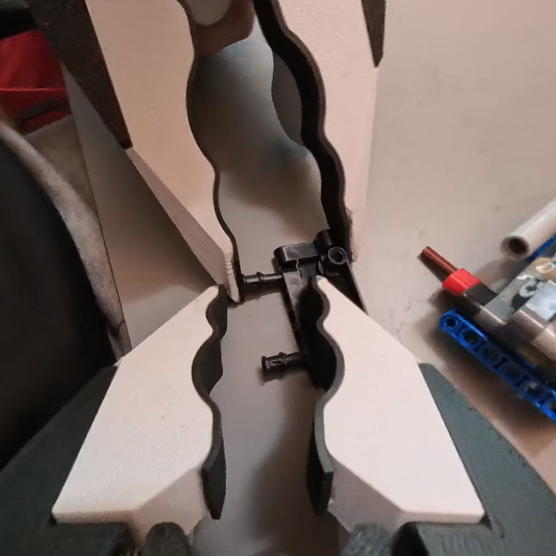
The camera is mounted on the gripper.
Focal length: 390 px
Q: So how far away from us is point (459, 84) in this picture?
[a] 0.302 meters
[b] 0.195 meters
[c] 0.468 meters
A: [b] 0.195 meters
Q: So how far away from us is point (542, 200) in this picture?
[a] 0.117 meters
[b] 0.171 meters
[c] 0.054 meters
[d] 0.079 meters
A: [b] 0.171 meters
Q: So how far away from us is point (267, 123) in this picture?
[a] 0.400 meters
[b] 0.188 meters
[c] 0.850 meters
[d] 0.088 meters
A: [b] 0.188 meters
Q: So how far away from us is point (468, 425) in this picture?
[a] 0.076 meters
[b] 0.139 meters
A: [a] 0.076 meters
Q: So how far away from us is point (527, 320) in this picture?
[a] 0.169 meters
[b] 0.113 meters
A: [b] 0.113 meters
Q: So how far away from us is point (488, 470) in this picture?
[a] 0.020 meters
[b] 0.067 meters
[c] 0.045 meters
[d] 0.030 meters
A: [b] 0.067 meters
